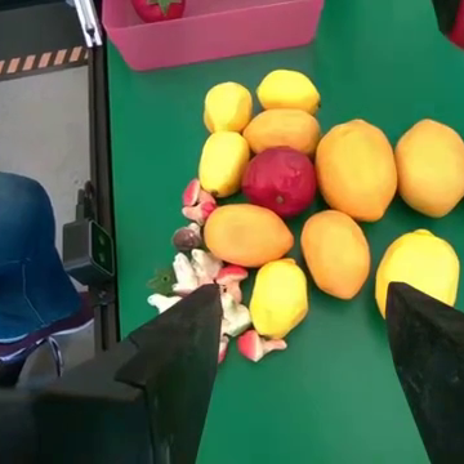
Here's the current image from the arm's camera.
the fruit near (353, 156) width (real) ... 7.1 cm
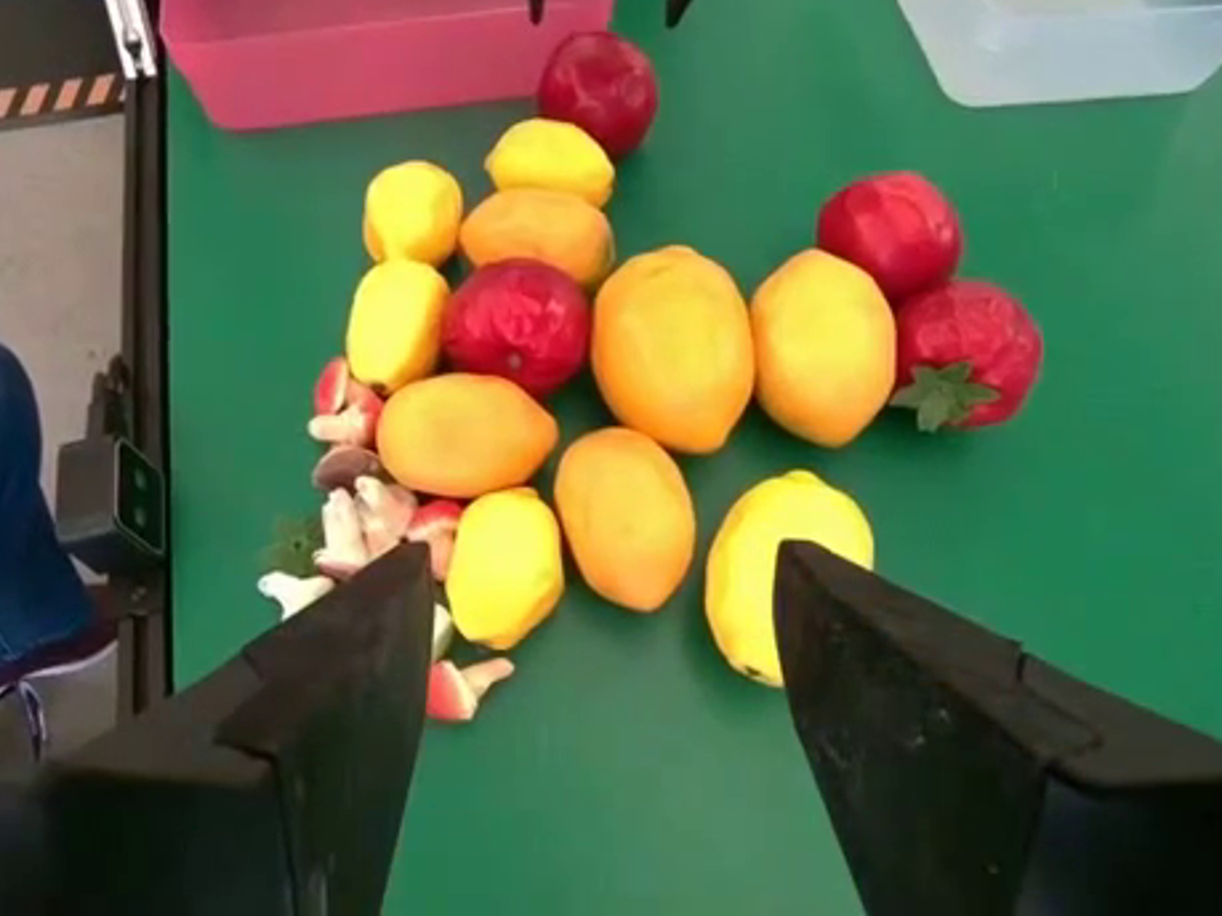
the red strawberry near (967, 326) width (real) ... 6.4 cm
